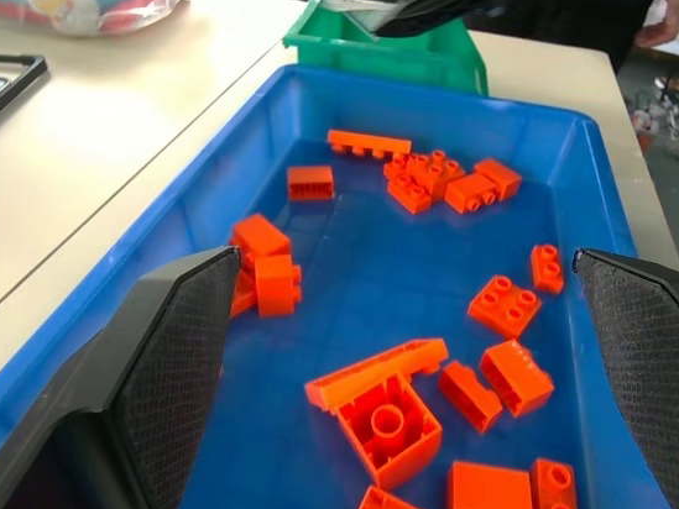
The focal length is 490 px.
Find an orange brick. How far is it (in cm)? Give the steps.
Pixel: (521, 384)
Opposite edges: (496, 391), (534, 363)
Apparent size = sqrt((534 - 496)**2 + (391 - 363)**2) = 47 px
Actual size ~ 2.2 cm
Distance = focal length * actual size / apparent size = 490 * 2.2 / 47 = 22.9 cm
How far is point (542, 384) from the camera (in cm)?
21.6
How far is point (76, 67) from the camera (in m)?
0.469
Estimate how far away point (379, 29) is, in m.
0.350
